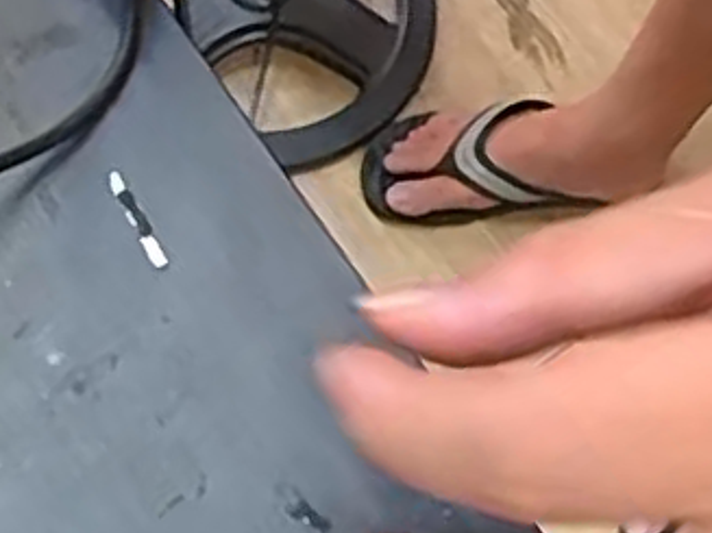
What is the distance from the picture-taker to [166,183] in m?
0.265

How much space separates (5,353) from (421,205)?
84.1 cm

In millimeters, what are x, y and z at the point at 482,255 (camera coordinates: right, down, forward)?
(110, -10, 1081)

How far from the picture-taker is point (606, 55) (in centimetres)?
114.2

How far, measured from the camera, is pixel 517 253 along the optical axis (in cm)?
21.1

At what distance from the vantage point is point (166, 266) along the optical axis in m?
0.257

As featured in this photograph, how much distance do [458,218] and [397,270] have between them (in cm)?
7.0

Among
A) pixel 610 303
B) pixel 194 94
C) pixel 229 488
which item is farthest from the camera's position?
pixel 194 94

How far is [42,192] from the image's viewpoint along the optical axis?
0.259 metres

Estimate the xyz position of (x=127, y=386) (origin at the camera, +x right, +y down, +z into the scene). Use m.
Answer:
(-0.047, 0.025, 0.249)

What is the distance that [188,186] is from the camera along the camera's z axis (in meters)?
0.266

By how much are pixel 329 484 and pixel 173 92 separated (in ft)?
0.311

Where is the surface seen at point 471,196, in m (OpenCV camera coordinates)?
(0.099, -0.060, 1.065)

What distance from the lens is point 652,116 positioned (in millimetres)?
966

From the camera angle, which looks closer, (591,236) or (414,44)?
(591,236)

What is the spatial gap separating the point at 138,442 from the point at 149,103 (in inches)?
3.03

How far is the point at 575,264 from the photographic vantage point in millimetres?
207

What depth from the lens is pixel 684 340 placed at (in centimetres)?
16.8

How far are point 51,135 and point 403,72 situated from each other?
0.883 metres

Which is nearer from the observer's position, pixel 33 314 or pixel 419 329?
pixel 419 329

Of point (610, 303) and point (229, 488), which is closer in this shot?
point (610, 303)

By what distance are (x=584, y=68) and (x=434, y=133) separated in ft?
0.529

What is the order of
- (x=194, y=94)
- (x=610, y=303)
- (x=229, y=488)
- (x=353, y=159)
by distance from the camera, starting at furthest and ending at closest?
1. (x=353, y=159)
2. (x=194, y=94)
3. (x=229, y=488)
4. (x=610, y=303)
